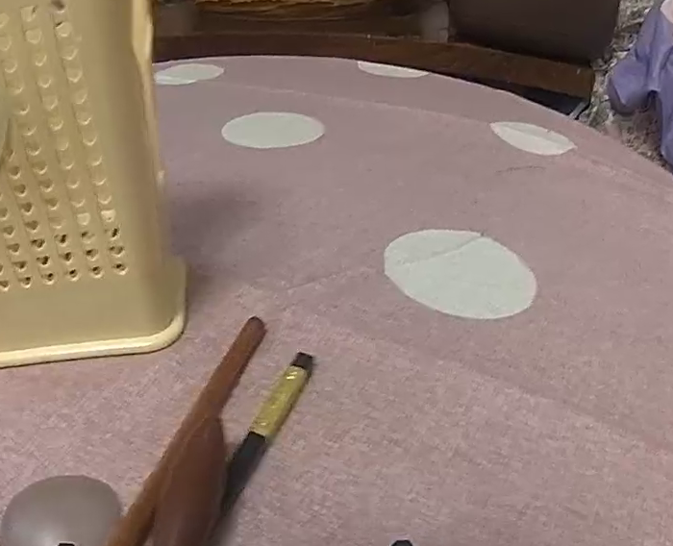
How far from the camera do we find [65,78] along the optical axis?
153 millimetres

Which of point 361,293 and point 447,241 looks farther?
point 447,241

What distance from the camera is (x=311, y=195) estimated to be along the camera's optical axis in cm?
32.3

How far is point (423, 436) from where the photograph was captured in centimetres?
18.7

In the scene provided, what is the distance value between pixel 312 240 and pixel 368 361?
8.7 centimetres

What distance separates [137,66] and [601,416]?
19.5 centimetres

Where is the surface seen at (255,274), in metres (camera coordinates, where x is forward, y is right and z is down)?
(0.260, -0.036, 0.000)

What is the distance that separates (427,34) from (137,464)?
67.1cm

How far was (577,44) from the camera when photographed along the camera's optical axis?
0.63m

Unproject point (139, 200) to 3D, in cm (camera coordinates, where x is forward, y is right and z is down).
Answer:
(18.7, -6.3, -2.5)

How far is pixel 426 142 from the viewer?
39.2 centimetres

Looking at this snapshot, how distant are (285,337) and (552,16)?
57.3 cm

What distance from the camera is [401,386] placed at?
20.6cm

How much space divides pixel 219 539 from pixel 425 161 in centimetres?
27.3

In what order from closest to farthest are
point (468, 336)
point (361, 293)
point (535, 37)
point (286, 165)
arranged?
point (468, 336) → point (361, 293) → point (286, 165) → point (535, 37)

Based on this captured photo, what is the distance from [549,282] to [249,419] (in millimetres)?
155

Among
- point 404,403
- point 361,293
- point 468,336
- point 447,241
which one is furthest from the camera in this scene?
point 447,241

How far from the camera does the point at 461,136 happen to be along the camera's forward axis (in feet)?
1.33

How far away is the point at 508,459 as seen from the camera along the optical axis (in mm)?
181

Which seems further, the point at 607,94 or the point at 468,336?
the point at 607,94

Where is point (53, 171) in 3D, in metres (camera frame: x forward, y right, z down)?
(0.170, -0.087, -0.035)

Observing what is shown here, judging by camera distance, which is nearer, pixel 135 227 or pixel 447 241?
pixel 135 227

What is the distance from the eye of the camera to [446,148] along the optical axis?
1.264 feet
